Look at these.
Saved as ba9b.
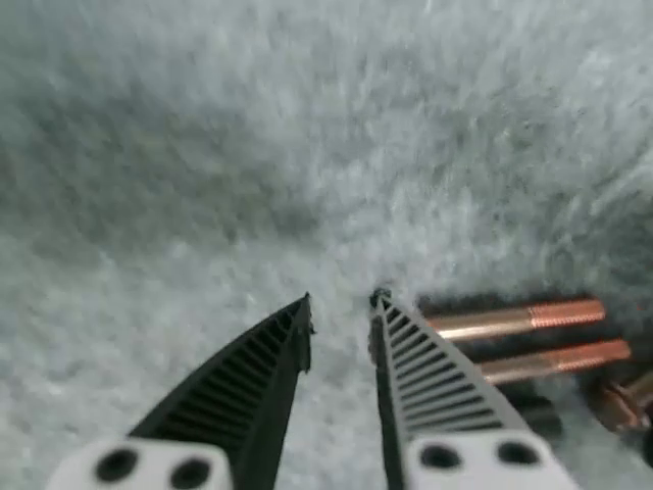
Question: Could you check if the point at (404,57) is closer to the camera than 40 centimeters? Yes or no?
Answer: Yes

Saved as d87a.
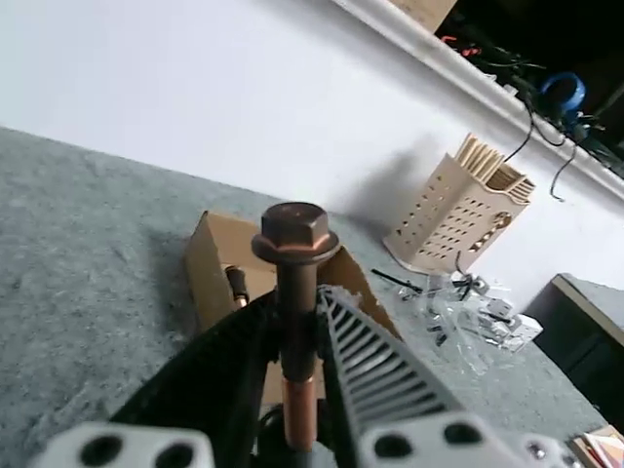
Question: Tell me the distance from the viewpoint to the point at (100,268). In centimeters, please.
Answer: 30.2 centimeters

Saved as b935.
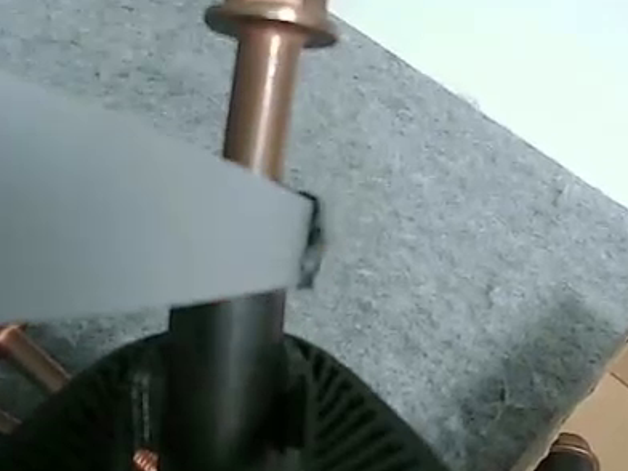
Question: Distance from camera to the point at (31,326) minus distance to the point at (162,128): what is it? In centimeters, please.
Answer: -9.6 centimeters

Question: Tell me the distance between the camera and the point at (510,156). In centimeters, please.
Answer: 42.8 centimeters

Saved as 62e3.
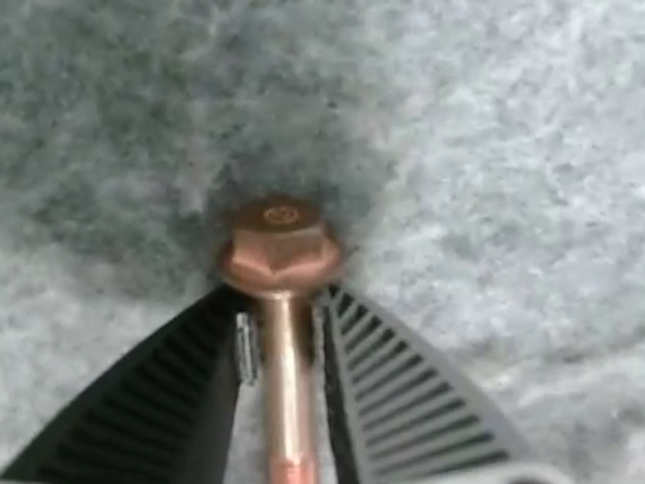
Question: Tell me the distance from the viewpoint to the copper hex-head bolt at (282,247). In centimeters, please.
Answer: 10.1 centimeters

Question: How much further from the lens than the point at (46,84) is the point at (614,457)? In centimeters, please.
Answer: 3.7 centimeters

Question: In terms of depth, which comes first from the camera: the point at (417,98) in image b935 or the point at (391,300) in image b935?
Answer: The point at (391,300) in image b935

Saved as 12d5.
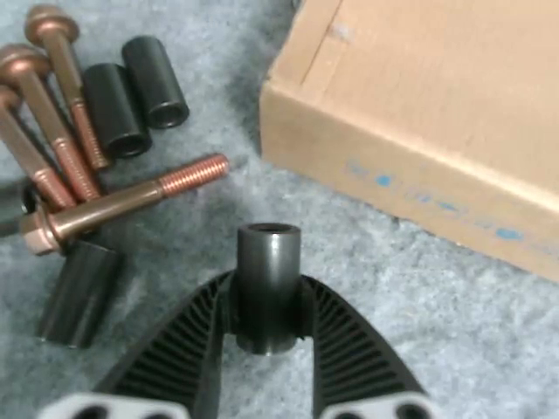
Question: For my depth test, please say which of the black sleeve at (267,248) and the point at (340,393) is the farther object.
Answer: The black sleeve at (267,248)

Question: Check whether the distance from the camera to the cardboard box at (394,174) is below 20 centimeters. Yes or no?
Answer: Yes

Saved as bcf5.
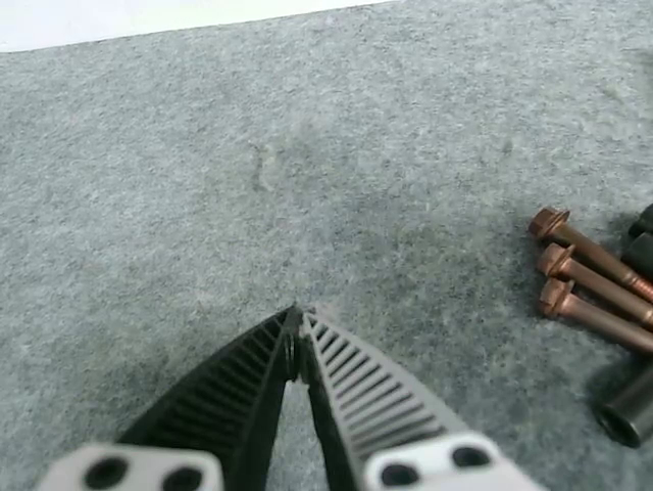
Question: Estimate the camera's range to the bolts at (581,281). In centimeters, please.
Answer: 18.1 centimeters

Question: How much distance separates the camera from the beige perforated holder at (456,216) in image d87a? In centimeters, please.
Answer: 54.9 centimeters

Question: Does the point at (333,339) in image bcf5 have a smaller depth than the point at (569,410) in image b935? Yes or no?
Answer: Yes

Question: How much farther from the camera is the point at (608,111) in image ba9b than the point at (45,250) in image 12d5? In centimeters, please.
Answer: 2.8 centimeters

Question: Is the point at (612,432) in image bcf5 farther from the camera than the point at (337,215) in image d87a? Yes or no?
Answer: No

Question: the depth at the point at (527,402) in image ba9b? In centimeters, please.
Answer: 15.5 centimeters

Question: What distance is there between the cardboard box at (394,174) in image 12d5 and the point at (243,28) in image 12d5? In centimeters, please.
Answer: 10.4 centimeters

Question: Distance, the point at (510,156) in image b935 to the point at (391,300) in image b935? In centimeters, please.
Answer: 16.8 centimeters

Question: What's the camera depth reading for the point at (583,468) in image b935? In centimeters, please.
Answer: 25.0 centimeters

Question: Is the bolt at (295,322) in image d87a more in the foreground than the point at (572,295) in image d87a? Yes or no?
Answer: Yes

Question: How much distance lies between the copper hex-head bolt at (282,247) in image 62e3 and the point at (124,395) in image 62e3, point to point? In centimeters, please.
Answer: 3.0 centimeters

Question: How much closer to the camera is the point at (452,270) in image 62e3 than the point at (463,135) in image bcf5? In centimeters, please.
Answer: 14.2 centimeters

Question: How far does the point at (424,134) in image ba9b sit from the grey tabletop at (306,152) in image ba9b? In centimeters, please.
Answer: 4.0 centimeters

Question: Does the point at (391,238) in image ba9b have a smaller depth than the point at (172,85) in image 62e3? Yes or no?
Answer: No

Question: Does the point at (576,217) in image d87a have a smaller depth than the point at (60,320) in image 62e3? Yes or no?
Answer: No

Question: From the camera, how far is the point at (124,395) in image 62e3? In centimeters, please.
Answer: 9.4 centimeters

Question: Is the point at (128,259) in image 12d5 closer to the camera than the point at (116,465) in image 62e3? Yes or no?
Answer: No

